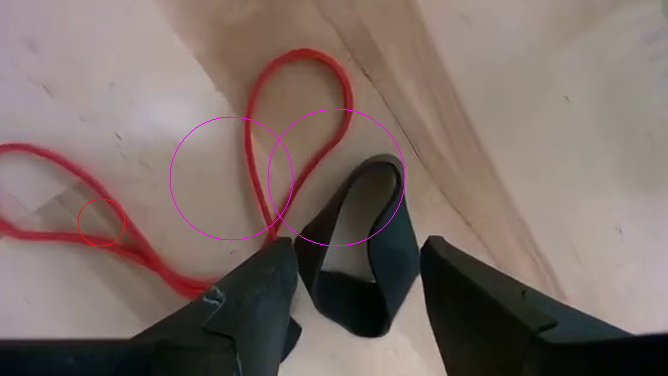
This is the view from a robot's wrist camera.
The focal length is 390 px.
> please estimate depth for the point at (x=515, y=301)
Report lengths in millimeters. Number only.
70
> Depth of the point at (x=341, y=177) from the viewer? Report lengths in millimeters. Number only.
119
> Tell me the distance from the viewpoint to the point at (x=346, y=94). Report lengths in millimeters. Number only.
113
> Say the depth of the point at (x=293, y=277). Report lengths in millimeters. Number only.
104
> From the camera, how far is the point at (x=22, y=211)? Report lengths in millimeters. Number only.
107
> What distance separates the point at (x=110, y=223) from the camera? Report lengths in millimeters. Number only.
112
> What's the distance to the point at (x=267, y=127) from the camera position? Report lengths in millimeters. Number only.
113
